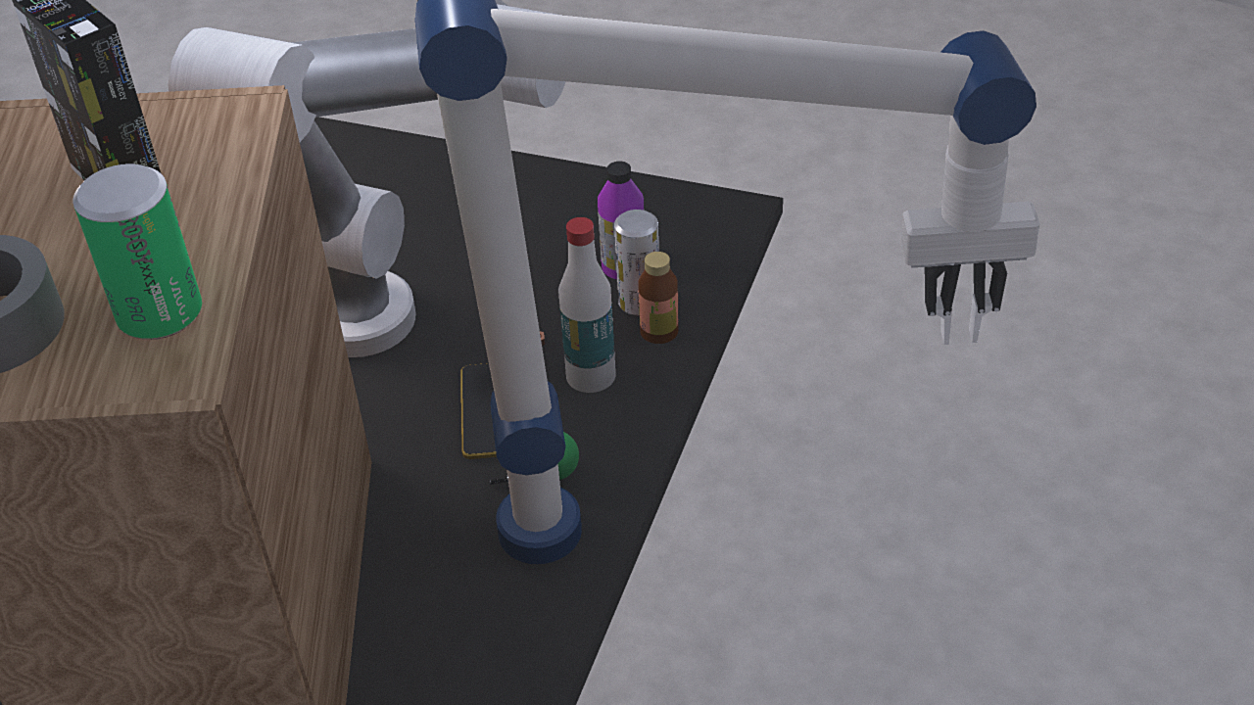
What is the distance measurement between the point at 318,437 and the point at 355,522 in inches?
7.68

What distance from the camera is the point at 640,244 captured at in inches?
72.06

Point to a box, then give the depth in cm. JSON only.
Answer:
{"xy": [86, 84], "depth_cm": 118.1}

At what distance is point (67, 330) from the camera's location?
1170 mm

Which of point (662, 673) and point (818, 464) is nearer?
point (662, 673)

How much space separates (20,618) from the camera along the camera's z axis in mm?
1257

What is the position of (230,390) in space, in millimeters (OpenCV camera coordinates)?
(-295, 28, 1136)

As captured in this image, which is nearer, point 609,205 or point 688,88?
point 688,88

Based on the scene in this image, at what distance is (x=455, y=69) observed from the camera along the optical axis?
1.207m

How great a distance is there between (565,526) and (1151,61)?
8.462ft

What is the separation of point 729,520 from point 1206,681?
0.812 m

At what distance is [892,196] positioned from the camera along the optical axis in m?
3.313

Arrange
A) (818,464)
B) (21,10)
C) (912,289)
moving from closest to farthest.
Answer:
(21,10) < (818,464) < (912,289)

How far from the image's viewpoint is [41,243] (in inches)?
49.18

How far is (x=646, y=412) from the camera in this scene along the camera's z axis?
1792mm

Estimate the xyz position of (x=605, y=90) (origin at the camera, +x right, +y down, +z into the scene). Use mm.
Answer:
(-50, -628, 3650)

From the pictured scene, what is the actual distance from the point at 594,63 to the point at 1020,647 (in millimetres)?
1556

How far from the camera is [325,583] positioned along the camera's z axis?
1448 millimetres
